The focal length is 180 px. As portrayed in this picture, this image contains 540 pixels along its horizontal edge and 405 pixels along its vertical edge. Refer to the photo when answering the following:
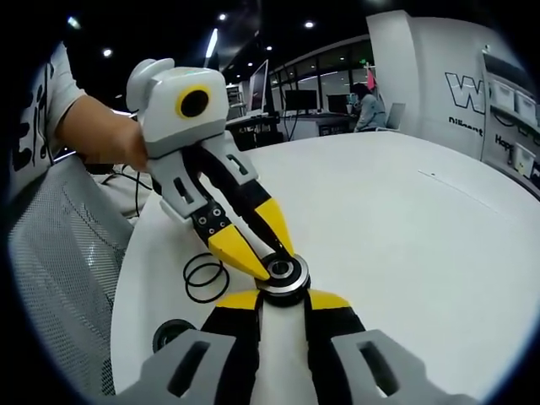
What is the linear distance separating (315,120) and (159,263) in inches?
79.45

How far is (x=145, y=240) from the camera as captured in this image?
0.207 m

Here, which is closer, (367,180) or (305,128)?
(367,180)

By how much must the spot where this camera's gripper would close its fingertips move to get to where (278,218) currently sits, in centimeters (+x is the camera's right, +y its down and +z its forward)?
(-0.4, -5.4, 1.1)

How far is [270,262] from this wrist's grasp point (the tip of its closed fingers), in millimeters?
23

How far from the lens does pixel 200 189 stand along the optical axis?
0.124m

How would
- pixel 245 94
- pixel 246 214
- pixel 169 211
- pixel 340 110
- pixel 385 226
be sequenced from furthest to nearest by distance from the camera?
1. pixel 245 94
2. pixel 340 110
3. pixel 385 226
4. pixel 246 214
5. pixel 169 211

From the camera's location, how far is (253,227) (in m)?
0.142

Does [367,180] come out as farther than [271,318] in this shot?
Yes

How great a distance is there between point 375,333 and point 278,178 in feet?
0.996

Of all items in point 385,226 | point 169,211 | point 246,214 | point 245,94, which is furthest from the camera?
point 245,94

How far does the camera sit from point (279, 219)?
0.136 m

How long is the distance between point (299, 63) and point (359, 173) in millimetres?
4629

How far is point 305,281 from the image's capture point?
0.389ft

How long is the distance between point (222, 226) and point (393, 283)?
143 mm

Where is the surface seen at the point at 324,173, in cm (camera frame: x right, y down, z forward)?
(8.8, -6.5, 33.3)

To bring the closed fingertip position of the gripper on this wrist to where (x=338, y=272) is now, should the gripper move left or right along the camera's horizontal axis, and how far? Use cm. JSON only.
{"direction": "right", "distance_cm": 4.7}

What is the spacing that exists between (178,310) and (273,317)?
82mm

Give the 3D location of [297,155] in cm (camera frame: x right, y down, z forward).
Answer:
(5.0, -13.8, 46.1)

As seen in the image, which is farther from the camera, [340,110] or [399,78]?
[340,110]

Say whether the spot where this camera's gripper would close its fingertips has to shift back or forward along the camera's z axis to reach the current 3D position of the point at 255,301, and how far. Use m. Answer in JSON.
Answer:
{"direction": "back", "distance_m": 0.034}

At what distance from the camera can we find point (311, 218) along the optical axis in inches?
8.35

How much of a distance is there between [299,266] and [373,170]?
295mm

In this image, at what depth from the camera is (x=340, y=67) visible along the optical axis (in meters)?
2.607

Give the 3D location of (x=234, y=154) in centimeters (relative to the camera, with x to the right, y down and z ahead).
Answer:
(-3.7, -4.5, 14.4)

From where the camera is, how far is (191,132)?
0.350ft

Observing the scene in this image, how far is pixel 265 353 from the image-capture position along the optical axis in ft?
0.287
